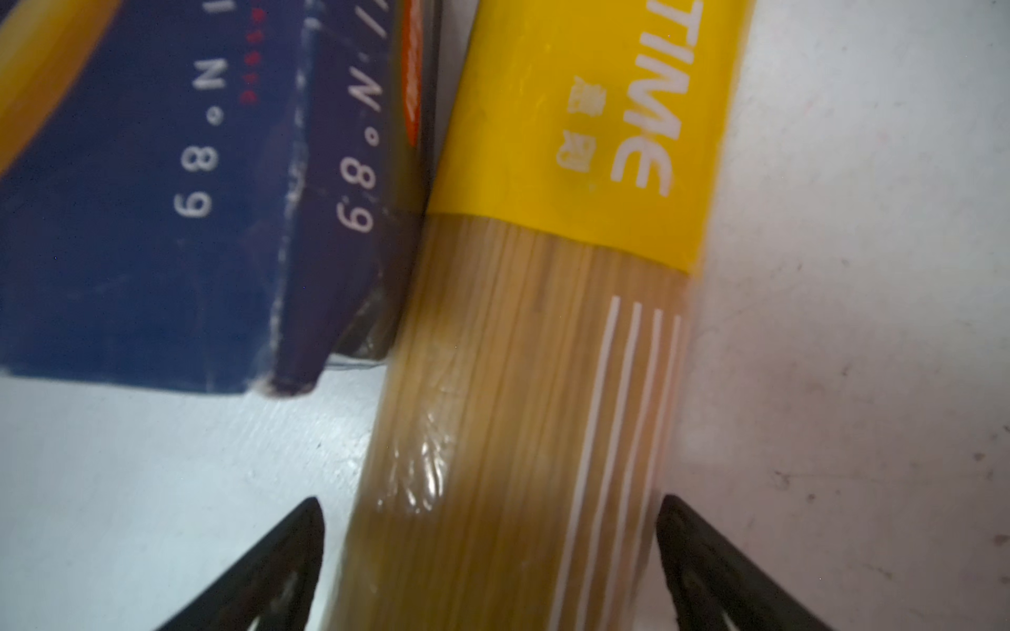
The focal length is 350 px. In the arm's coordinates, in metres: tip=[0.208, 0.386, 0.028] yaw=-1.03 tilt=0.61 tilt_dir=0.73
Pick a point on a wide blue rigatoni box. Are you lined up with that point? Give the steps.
Wide blue rigatoni box: at (215, 159)
Where the gripper would land, going straight down: (481, 515)
Gap right in the image ≈ -0.038 m
Gap up in the image ≈ 0.069 m
Image right, in the arm's axes = (cos(yaw), sin(yaw)) = (cos(-1.03), sin(-1.03)) = (0.515, -0.857)
Image up, in the arm's axes = (-sin(yaw), cos(yaw)) = (0.857, 0.515)
Move = gap right * image right + gap up * image up = -0.038 * (0.515, -0.857) + 0.069 * (0.857, 0.515) = (0.040, 0.068) m
Goal = tip + move = (0.208, 0.386) + (0.040, 0.068) = (0.248, 0.454) m
Length of the move = sqrt(0.040^2 + 0.068^2) = 0.079 m
Lined up (within 0.02 m)? 0.079 >= 0.02, so no
